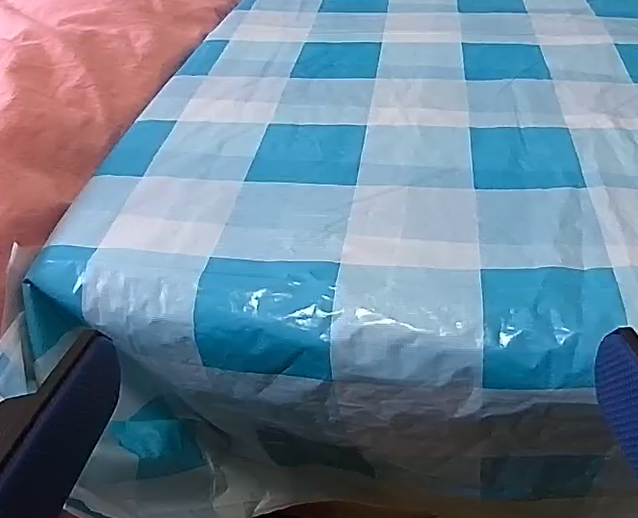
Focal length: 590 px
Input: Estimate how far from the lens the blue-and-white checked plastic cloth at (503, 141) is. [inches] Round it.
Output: 12 in
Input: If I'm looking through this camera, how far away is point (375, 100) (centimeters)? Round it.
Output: 34 cm
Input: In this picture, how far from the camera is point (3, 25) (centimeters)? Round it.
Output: 39 cm
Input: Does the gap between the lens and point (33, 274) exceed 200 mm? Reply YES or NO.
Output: YES
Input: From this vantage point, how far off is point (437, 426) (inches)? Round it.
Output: 9 in
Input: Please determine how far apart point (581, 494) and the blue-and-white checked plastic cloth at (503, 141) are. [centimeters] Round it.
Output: 19 cm
